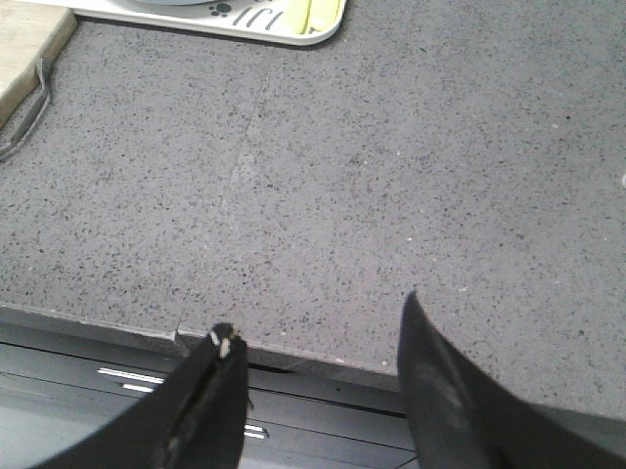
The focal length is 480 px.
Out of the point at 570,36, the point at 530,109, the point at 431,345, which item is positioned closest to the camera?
the point at 431,345

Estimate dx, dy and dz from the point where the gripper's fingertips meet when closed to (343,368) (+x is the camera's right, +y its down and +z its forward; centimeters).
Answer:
(1.6, 5.1, 15.8)

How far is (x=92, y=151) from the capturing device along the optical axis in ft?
1.145

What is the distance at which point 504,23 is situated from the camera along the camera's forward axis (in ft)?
1.389

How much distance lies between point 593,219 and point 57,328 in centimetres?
34.9

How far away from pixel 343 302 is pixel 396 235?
2.30 inches

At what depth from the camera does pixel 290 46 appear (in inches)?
15.93

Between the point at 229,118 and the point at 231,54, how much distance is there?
0.070 meters

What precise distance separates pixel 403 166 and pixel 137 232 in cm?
18.7

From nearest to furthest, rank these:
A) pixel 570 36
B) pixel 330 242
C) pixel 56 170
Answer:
pixel 330 242 → pixel 56 170 → pixel 570 36

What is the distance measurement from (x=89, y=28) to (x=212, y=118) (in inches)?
6.11

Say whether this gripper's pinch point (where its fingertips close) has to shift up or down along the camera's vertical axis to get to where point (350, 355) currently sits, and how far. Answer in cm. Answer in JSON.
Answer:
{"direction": "down", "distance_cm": 4.3}

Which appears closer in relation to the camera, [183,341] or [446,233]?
[183,341]

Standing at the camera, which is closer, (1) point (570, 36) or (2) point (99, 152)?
(2) point (99, 152)

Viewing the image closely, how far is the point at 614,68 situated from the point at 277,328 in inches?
13.58

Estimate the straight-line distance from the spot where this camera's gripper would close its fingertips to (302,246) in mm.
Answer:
193

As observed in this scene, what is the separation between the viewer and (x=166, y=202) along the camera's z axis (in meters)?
0.326

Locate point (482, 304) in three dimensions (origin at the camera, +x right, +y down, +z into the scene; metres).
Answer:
(0.103, 0.049, 0.290)

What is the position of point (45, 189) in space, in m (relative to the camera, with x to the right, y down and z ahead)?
(-0.181, -0.023, 0.333)

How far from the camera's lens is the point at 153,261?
0.997 ft

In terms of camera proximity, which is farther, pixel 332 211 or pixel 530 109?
pixel 530 109

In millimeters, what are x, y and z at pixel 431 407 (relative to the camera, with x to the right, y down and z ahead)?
(20, 30, 78)

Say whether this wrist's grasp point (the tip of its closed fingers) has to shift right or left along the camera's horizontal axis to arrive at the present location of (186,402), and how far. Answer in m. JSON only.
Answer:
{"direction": "left", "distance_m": 0.023}

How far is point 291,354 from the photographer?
0.274 meters

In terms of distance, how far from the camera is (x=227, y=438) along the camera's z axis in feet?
0.286

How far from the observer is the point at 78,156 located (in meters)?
0.346

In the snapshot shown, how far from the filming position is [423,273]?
0.985ft
